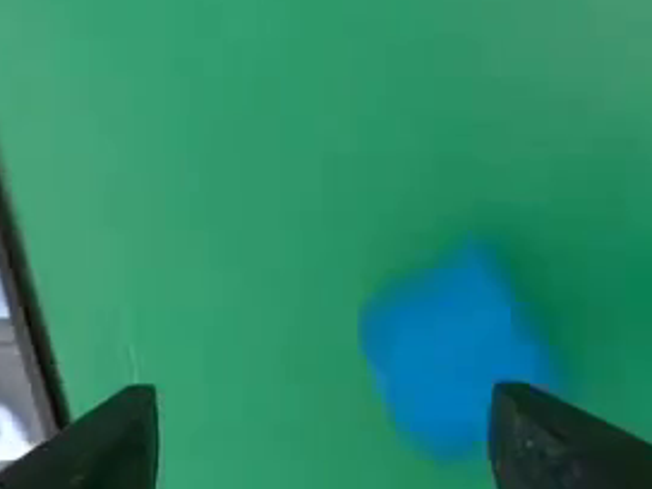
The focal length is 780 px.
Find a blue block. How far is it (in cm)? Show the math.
Location: (447, 339)
Endpoints: (384, 397), (522, 321)
Size in the image = sqrt((522 - 384)^2 + (397 - 321)^2) = 158 px
Physical size ≈ 3.5 cm
Depth = focal length * physical size / size in the image = 780 * 3.5 / 158 = 17.3 cm
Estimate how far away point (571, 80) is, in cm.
16.6
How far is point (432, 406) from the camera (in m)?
0.170
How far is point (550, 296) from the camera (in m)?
0.172
